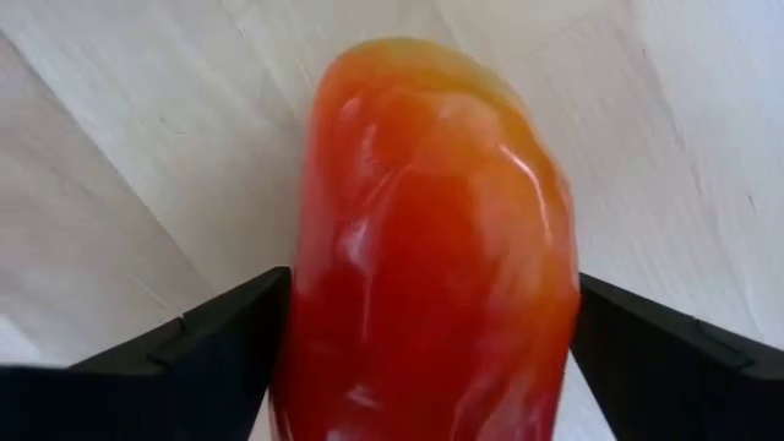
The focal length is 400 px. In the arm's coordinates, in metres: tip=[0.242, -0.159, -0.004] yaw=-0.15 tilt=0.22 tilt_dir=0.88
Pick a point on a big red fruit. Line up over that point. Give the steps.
Big red fruit: at (428, 245)
Spot straight below the gripper: (428, 286)
Error right in the picture: about -0.009 m
Error up in the picture: about 0.021 m
Picture right, in the arm's axes = (cos(yaw), sin(yaw)) = (cos(-0.15), sin(-0.15)) = (0.989, -0.149)
Picture up, in the arm's axes = (-sin(yaw), cos(yaw)) = (0.149, 0.989)
Move = error right * picture right + error up * picture up = -0.009 * (0.989, -0.149) + 0.021 * (0.149, 0.989) = (-0.006, 0.022) m
Goal = tip + move = (0.242, -0.159) + (-0.006, 0.022) = (0.236, -0.137) m
Distance to move = sqrt((-0.006)^2 + 0.022^2) = 0.023 m
Already lined up (within 0.02 m)? 0.023 >= 0.02, so no
